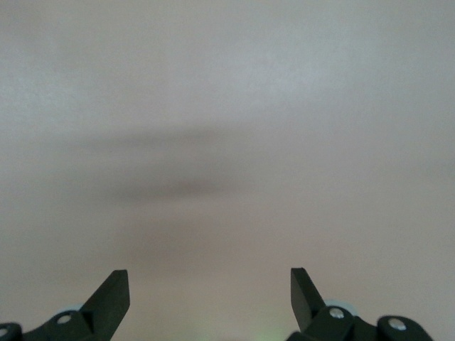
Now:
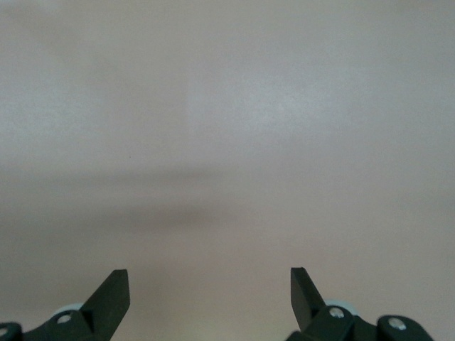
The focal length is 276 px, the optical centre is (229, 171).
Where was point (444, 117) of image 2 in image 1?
out of view
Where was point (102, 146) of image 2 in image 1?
[77, 141]
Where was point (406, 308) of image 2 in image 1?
[404, 299]
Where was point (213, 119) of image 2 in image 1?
[196, 108]
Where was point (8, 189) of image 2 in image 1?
out of view
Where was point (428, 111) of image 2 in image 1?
[438, 91]
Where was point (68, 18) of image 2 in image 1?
out of view
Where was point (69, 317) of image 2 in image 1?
on the gripper
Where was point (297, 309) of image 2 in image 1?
on the gripper
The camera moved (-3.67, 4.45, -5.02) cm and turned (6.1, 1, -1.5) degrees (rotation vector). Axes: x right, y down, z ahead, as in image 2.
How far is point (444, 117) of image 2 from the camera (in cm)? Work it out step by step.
Match in image 1: out of view, so can't triangulate
Depth by eye ≈ 59.1 cm
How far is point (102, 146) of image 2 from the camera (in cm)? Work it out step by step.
Match in image 1: (77, 141)
Lens distortion: small
Without the rotation = (77, 141) rotated by (-6.1, -1, 1.5) degrees = (72, 166)
Shift in x = 72 − 102 = -30 px
Pixels from centre = 72 − 229 = -157 px
Depth = (focal length × move right − pixels from centre × move ahead) ÷ shift = (276 × (-3.67) − (-157) × (-5.02)) ÷ (-30) = (-1012.92 − 788.14) ÷ (-30) = -1801.06 ÷ (-30) = 60.0 cm
